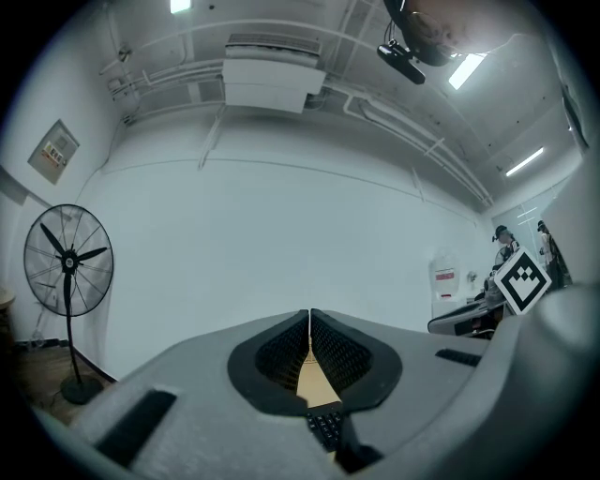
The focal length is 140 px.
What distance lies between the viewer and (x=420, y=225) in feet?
4.549

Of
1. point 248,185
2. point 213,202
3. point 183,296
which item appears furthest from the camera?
point 248,185

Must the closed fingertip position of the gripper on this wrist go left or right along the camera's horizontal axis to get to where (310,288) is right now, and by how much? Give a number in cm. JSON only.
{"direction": "right", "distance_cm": 4.1}

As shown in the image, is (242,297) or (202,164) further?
(202,164)

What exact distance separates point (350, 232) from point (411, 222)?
864mm

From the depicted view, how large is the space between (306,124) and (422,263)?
6.944 ft

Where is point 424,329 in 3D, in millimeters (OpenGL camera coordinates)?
(1193, -885, -1004)

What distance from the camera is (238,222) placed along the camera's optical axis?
0.922 meters

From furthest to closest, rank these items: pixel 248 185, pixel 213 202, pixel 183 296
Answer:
1. pixel 248 185
2. pixel 213 202
3. pixel 183 296

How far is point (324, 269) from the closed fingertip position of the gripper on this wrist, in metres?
0.878

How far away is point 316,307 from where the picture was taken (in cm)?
86.7

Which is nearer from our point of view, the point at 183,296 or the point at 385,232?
the point at 183,296

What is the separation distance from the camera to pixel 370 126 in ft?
6.018

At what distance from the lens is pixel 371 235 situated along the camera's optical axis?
3.766 ft

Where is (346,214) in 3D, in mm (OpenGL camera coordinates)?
(361, 218, -1151)

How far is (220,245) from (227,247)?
47mm

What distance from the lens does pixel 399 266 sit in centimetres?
112.7

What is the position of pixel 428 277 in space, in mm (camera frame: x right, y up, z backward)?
(1334, -403, -1190)

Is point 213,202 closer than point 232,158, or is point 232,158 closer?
point 213,202

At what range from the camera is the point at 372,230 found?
1169mm

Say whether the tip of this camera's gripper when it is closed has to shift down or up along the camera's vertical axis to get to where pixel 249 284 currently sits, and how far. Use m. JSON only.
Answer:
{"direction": "down", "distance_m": 0.221}

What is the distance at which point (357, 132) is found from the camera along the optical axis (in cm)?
169.7

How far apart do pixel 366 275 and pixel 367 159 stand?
4.578 feet

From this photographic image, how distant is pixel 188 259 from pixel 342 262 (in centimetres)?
105.9

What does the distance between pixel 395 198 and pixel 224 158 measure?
5.819 ft

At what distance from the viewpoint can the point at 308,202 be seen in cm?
109.9

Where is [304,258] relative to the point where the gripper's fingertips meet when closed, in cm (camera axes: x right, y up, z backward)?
(-0.2, -7.0, -84.4)
